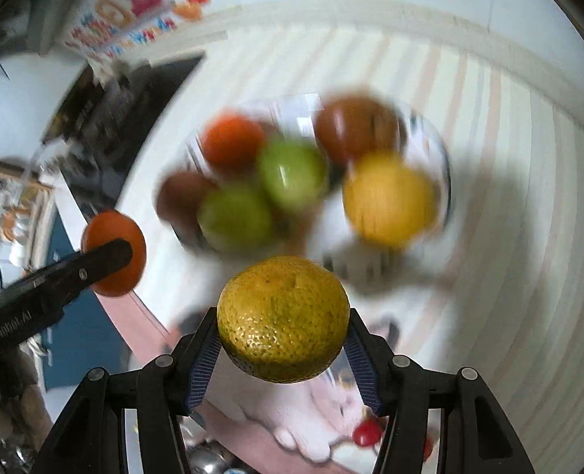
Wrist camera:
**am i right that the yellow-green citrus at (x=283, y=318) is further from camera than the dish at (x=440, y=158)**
no

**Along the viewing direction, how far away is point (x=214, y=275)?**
23.0 centimetres

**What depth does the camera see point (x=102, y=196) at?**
36.1 centimetres

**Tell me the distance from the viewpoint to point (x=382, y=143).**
14.6 centimetres

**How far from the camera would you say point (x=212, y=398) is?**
20.4 centimetres

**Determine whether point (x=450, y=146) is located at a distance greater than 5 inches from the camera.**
yes

